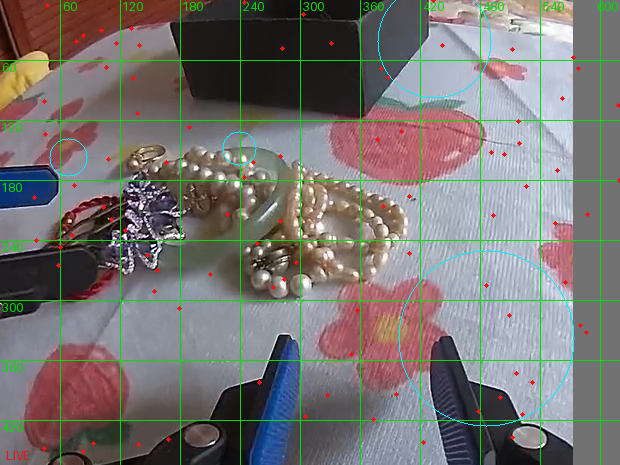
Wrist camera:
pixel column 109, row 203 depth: 227 millimeters
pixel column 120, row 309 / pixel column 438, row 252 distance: 128 millimeters
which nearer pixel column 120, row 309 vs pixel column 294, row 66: Pixel column 120, row 309
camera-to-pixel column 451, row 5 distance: 1151 millimeters
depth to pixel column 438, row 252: 165 millimeters
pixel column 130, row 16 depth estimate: 1079 millimeters
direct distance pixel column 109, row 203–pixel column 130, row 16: 1077 millimeters
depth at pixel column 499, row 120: 219 millimeters
